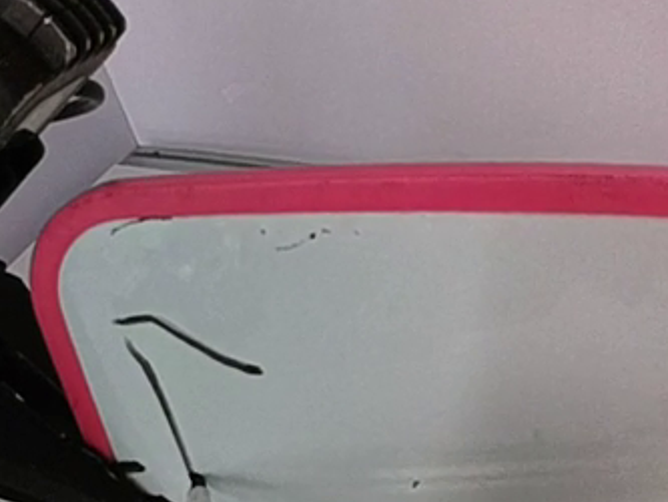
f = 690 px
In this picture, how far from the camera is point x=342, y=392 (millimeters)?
116 mm
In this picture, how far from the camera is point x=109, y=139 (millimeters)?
754 mm
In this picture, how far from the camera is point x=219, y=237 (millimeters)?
107 mm
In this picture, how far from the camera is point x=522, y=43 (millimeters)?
498 mm
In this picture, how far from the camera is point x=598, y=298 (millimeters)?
96 mm
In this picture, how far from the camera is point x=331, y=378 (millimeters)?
115 mm
